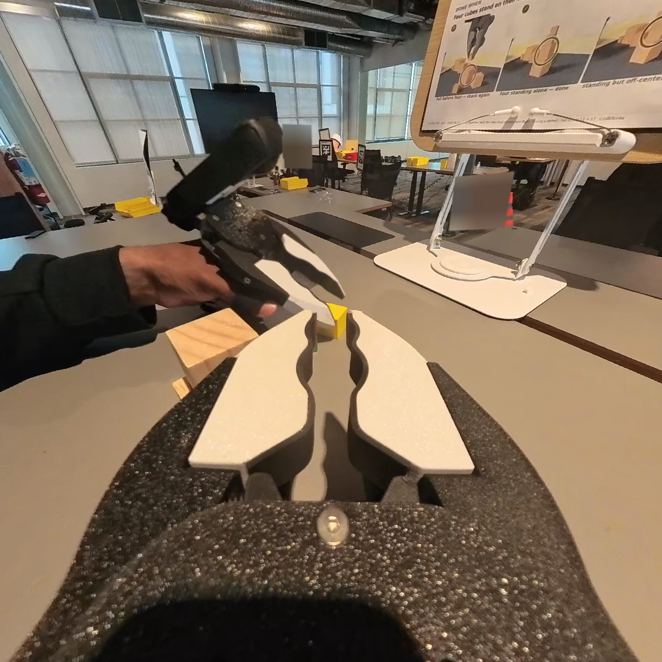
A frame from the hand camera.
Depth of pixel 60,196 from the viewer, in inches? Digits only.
193.8

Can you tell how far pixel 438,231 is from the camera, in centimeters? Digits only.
45.3

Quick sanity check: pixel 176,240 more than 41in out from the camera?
No

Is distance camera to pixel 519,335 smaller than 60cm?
Yes

